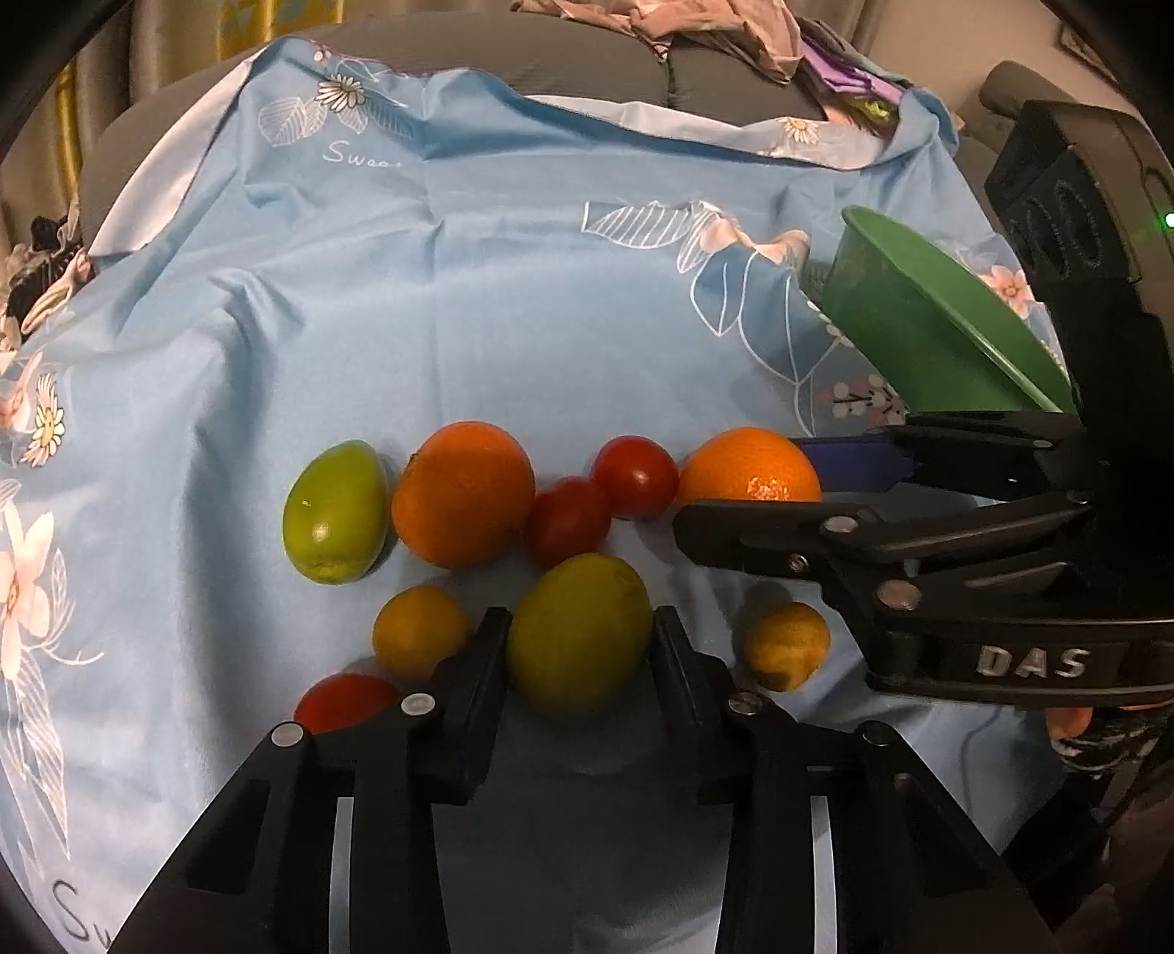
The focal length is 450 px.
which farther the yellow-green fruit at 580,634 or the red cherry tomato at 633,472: red cherry tomato
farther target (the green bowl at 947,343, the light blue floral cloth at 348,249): light blue floral cloth
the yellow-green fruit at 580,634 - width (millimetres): 40
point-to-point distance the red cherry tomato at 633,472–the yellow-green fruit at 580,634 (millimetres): 58
